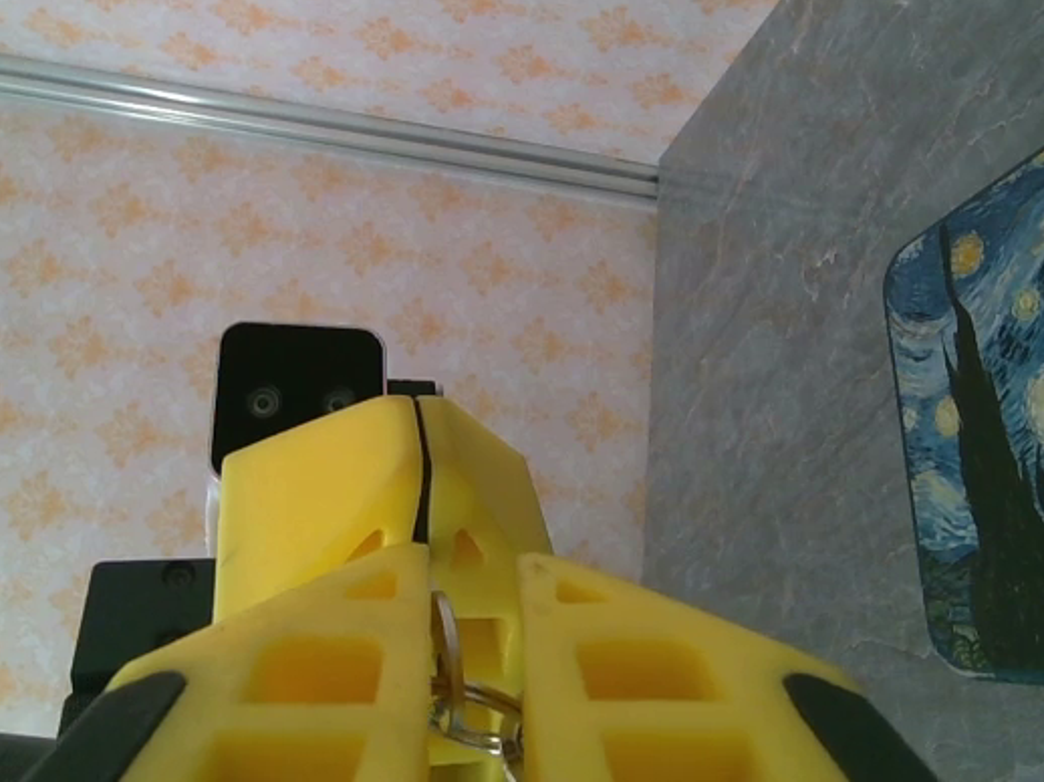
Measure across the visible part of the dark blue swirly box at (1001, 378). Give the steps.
True size ≈ 13.1 cm
Edge pixels: (1001, 178), (1001, 680)
Apparent size = 680 - 178 = 502 px
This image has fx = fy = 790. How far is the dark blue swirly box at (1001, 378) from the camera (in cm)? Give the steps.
Distance from the camera = focal length · true size / apparent size = 790 · 13.1 / 502 = 20.6 cm
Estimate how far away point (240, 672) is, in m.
0.065
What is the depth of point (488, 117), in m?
0.794
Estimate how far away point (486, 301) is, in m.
0.801
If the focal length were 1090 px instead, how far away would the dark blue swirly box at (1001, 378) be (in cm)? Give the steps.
Distance from the camera = focal length · true size / apparent size = 1090 · 13.1 / 502 = 28.4 cm
